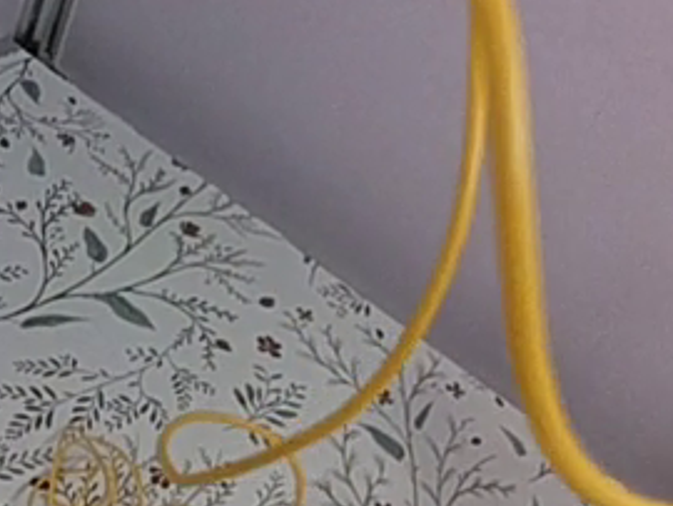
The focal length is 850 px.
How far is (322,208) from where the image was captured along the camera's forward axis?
2.161ft

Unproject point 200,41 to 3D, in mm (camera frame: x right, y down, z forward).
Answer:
(-105, -165, 643)

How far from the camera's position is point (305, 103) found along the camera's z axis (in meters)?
0.63

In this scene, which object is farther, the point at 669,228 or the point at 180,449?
the point at 669,228

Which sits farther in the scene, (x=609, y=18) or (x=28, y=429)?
(x=609, y=18)

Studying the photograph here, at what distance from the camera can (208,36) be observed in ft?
2.10

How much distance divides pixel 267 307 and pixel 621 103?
0.881 ft

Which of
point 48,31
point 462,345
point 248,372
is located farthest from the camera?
point 48,31

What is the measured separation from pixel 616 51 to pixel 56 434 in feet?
1.34

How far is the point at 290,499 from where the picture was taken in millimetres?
439

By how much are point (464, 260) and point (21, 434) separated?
348 millimetres

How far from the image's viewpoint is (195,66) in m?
0.65

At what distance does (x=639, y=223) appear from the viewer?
0.56 meters

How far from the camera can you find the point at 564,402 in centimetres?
64.0

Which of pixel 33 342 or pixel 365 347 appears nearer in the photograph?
pixel 33 342

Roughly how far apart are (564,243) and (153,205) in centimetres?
28.9

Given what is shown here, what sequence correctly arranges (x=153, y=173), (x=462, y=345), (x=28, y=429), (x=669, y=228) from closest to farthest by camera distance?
1. (x=28, y=429)
2. (x=669, y=228)
3. (x=153, y=173)
4. (x=462, y=345)

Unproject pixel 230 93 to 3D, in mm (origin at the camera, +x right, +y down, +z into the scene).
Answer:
(-82, -124, 650)

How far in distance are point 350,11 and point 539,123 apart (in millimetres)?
154

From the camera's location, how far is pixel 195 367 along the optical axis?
47.7 cm

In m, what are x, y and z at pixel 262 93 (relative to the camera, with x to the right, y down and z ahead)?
(-0.056, -0.122, 0.639)

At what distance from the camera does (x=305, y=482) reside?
0.45 m

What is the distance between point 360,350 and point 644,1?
0.29 meters
